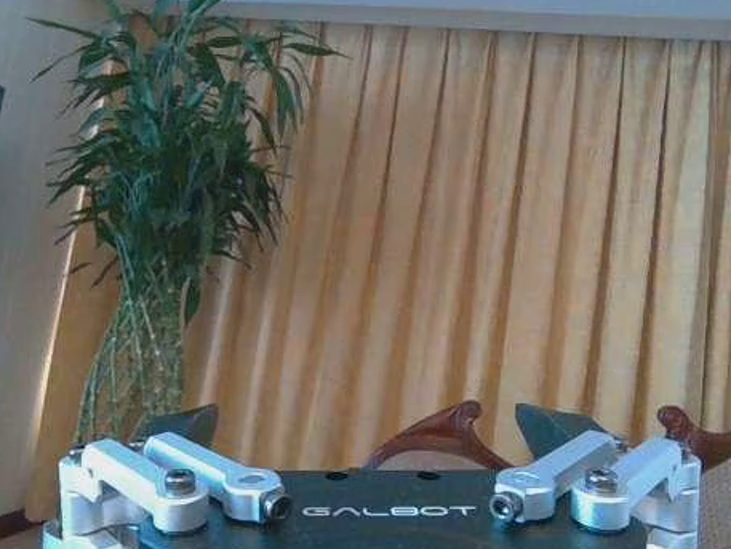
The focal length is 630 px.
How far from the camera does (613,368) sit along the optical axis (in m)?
2.31

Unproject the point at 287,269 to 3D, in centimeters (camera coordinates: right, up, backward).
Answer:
(-32.4, 2.0, -257.9)

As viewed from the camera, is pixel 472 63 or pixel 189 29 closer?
pixel 189 29

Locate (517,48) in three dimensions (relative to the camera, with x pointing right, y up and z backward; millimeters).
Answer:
(610, 910, -2555)

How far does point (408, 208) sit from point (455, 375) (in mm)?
678

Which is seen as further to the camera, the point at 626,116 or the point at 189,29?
the point at 626,116

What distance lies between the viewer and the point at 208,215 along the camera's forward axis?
186.5 centimetres

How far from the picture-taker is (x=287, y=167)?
2636 millimetres

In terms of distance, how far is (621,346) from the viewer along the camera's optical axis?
2.31m

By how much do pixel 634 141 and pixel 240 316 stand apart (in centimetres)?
168.3

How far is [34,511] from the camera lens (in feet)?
8.42

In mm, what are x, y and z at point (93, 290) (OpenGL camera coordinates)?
(-1152, -68, -2611)

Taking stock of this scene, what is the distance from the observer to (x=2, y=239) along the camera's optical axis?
231.3 cm

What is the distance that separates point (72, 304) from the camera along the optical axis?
265.2cm

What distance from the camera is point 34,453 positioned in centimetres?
260.0

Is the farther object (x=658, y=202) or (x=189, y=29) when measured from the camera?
(x=658, y=202)

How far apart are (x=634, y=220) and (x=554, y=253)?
0.31 m

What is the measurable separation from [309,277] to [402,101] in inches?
32.23

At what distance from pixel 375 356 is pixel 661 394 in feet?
3.39

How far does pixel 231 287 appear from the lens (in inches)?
102.36

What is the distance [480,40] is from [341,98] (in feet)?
2.01
